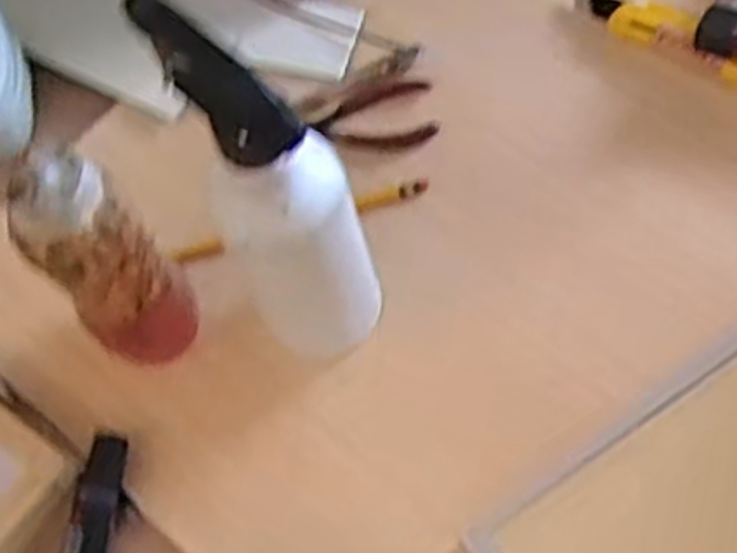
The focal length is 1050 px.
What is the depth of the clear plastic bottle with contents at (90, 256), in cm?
55.4
